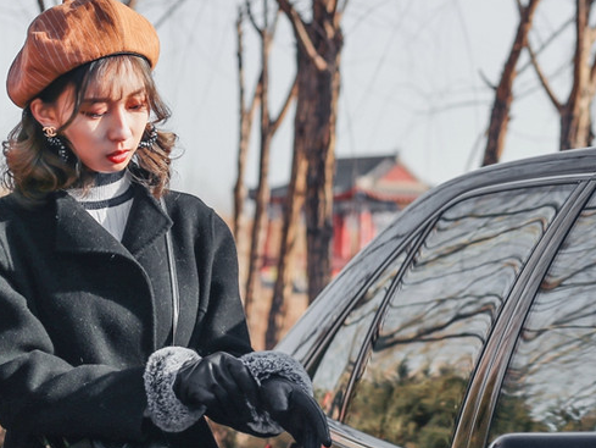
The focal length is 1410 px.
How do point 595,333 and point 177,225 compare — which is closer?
point 595,333

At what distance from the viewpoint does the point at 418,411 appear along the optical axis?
277 cm

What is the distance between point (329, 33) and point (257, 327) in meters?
19.4

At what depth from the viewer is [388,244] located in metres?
3.30

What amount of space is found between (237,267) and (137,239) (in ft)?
0.88

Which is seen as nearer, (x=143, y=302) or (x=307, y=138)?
(x=143, y=302)

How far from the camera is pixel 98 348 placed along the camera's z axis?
8.54 feet

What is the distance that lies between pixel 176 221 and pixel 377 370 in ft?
1.96

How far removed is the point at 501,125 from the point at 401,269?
5.92 meters

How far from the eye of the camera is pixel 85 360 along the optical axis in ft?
8.53

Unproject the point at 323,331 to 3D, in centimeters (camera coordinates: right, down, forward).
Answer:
(6, 26, 340)

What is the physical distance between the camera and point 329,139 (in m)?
7.74

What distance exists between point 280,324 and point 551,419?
10075 millimetres

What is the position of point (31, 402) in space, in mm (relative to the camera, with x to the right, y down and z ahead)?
(-455, 305, 2454)

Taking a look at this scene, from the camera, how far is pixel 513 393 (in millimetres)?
2421

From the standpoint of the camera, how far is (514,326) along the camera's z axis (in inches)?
98.9

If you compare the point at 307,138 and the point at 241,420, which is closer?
the point at 241,420

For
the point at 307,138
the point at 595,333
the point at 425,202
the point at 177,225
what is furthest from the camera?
the point at 307,138

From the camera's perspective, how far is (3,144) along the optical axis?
9.18 ft

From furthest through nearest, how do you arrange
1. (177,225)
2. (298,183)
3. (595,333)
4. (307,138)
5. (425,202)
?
(298,183) > (307,138) > (425,202) > (177,225) > (595,333)

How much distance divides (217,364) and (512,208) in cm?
78

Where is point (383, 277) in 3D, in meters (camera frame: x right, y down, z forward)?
(0.20, 0.12, 3.22)

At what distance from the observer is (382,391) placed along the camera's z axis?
300 cm
